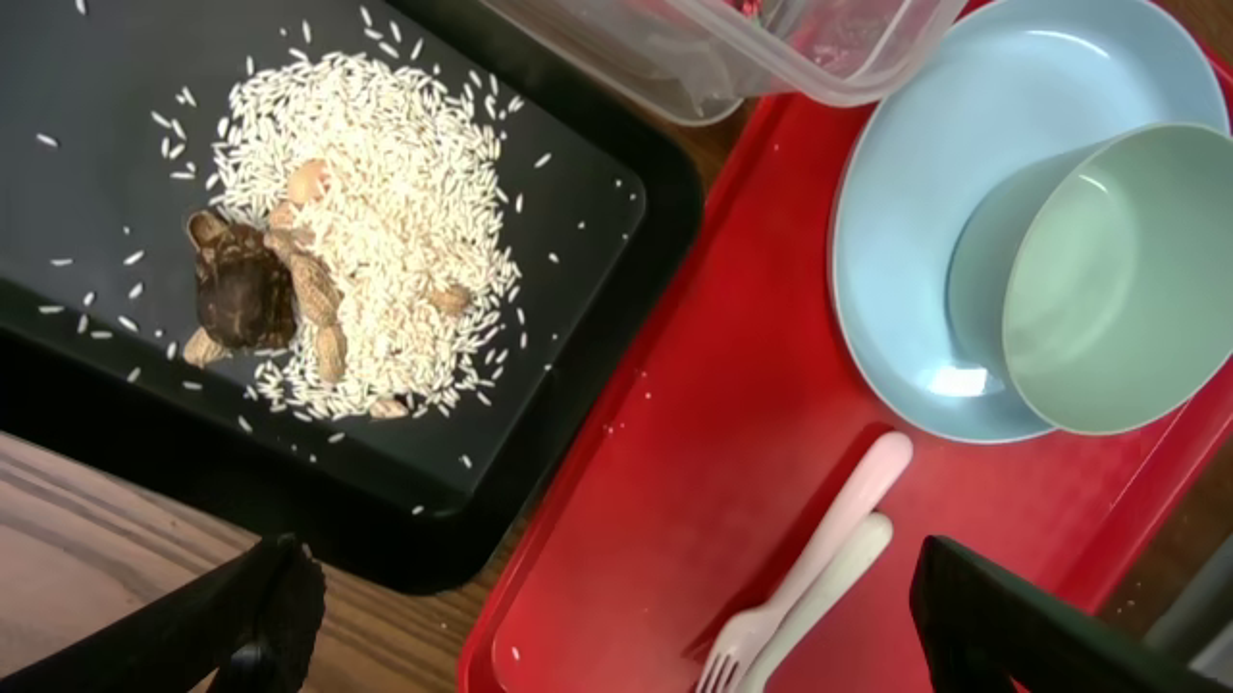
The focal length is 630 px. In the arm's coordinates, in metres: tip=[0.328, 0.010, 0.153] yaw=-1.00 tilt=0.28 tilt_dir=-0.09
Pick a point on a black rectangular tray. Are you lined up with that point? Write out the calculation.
Black rectangular tray: at (577, 289)
Where the gripper would land: (544, 338)
Gap right in the image ≈ 0.012 m
Gap up in the image ≈ 0.019 m
Image right, in the arm's axes = (cos(yaw), sin(yaw)) = (cos(-1.00), sin(-1.00)) = (0.540, -0.841)
Image up, in the arm's axes = (-sin(yaw), cos(yaw)) = (0.841, 0.540)
Move = gap right · image right + gap up · image up = 0.012 · (0.540, -0.841) + 0.019 · (0.841, 0.540) = (0.022, 0.000) m
Goal = tip + move = (0.328, 0.010) + (0.022, 0.000) = (0.350, 0.010) m
Length of the move = √(0.022² + 0.000²) = 0.022 m
Lined up (within 0.02 m)? 0.022 ≥ 0.02, so no
